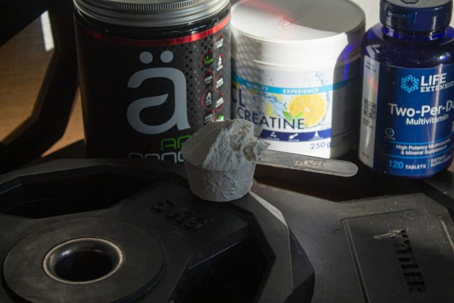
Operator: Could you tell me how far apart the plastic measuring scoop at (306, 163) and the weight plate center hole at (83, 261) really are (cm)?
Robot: 16.4 centimetres
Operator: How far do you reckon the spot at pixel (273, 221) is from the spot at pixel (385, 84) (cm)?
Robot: 15.0 centimetres
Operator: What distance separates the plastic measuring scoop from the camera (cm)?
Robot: 67.4 centimetres
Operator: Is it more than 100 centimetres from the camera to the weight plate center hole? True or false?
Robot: False
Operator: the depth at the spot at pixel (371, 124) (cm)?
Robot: 76.0 centimetres
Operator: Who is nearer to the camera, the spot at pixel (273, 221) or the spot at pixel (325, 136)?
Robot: The spot at pixel (273, 221)
